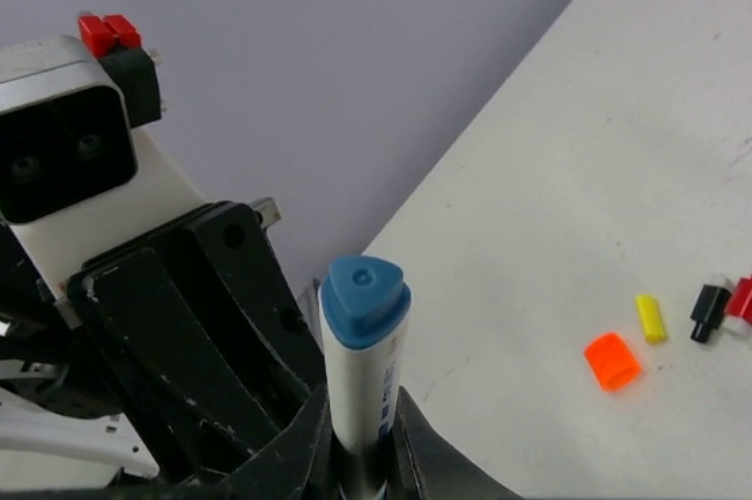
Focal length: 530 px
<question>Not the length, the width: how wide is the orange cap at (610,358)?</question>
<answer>About 2.6cm</answer>
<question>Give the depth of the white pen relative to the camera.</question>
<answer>About 7.3cm</answer>
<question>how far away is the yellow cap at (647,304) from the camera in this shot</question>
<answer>About 33.9cm</answer>
